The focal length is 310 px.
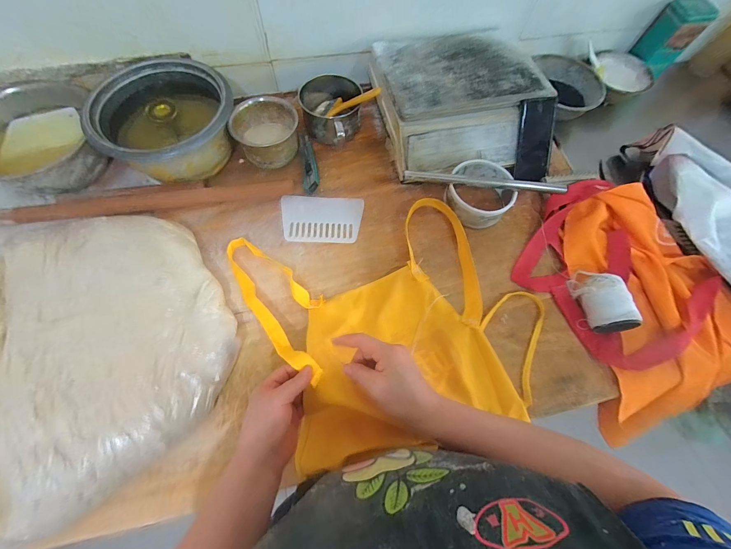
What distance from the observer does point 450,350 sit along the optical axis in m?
0.51

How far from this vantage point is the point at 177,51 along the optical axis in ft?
2.05

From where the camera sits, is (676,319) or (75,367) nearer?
(75,367)

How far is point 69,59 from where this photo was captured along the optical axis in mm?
598

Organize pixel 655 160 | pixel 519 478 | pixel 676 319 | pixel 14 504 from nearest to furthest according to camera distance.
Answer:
pixel 519 478
pixel 14 504
pixel 676 319
pixel 655 160

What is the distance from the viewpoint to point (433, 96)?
0.60m

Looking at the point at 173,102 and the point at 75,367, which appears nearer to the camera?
the point at 75,367

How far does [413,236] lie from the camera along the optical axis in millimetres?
628

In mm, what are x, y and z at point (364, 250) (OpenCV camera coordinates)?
(-3, -47, 604)

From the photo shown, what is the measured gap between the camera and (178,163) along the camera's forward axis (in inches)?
22.75

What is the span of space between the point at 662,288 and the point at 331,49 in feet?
2.70

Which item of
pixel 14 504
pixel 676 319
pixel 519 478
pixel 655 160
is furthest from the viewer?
pixel 655 160

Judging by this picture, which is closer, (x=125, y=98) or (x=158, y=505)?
(x=158, y=505)

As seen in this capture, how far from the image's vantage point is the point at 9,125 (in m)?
0.60

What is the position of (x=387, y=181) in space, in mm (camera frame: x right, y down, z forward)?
(48, -199, 666)

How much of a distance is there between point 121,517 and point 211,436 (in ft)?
0.46

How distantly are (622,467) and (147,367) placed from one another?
0.56m

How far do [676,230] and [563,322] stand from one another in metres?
0.34

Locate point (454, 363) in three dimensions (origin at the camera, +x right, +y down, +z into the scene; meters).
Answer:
(0.144, 0.144, 0.504)

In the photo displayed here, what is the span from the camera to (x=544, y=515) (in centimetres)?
22.2

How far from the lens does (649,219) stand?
0.61 metres

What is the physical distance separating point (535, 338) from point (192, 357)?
569 millimetres

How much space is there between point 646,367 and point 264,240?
71.2 centimetres
